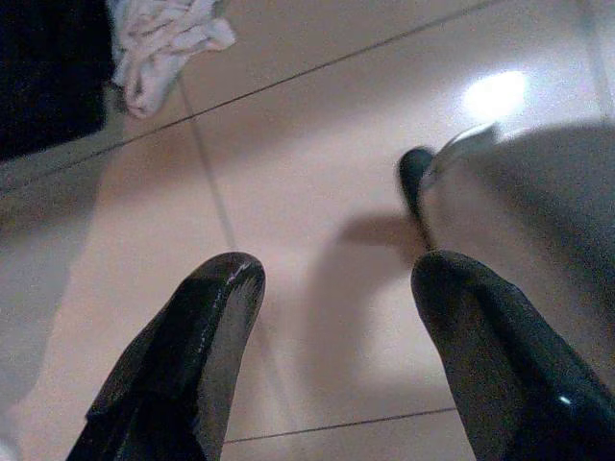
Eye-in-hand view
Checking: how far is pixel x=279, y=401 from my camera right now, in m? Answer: Around 0.660 metres
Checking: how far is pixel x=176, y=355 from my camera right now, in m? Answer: Around 0.061 metres
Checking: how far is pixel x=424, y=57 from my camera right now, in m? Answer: Around 0.530 metres
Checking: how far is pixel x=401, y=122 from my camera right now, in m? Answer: Around 0.548 metres
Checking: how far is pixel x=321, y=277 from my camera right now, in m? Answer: Around 0.601 metres
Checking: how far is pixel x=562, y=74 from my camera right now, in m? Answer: Around 0.505 metres
